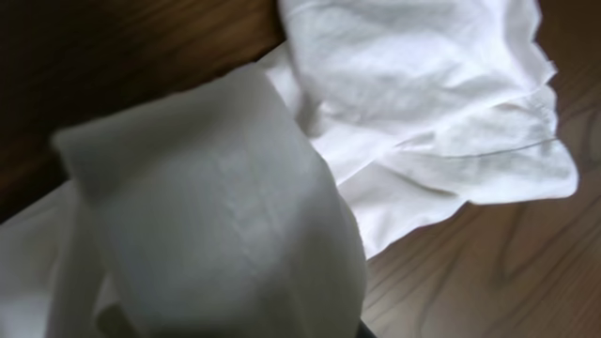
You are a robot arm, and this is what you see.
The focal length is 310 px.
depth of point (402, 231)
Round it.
It's roughly 21 cm from the lens.
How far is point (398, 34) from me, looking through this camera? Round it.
20 cm.
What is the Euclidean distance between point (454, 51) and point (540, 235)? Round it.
I'd say 18 cm.
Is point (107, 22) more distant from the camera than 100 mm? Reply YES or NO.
YES
